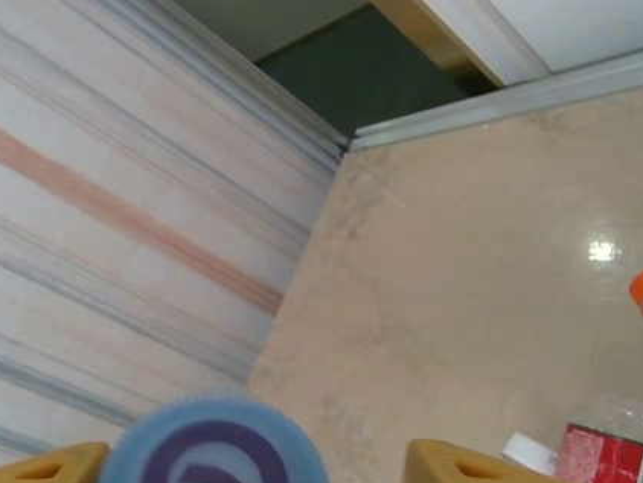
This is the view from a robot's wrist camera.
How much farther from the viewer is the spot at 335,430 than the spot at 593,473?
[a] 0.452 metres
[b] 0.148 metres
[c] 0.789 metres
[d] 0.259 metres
d
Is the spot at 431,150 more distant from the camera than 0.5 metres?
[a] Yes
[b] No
a
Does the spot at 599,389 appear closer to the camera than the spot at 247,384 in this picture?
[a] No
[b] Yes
b
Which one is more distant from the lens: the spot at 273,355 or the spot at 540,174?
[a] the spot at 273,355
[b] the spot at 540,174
a
